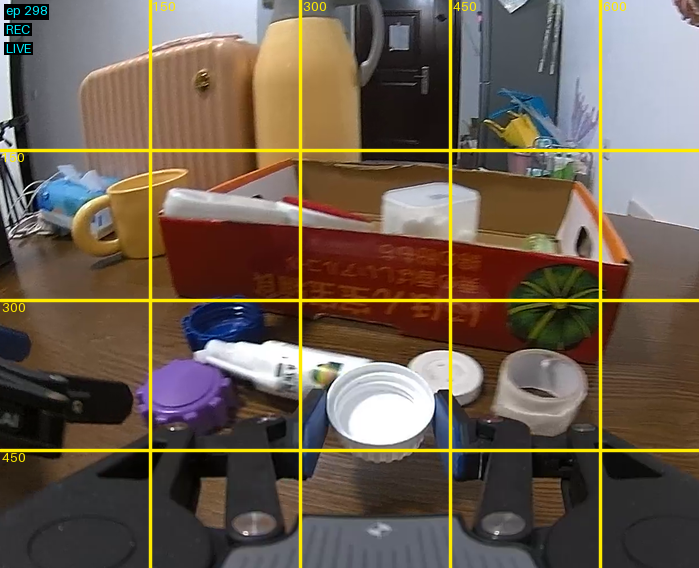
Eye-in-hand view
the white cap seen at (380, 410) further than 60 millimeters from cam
yes
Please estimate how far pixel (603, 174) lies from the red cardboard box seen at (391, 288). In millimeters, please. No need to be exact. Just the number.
1761
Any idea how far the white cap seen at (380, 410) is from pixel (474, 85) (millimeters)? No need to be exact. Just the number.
4619
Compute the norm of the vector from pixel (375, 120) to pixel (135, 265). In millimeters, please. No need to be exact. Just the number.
4519
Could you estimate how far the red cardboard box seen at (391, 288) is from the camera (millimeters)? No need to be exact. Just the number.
258
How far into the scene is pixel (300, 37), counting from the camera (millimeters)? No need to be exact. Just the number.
455
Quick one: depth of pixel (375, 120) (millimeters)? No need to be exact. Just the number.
4512
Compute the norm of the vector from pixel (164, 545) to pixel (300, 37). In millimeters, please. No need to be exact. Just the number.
530
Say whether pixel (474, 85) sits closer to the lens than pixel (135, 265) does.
no
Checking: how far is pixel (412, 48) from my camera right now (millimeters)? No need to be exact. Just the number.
4058
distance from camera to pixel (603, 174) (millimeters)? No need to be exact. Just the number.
1566
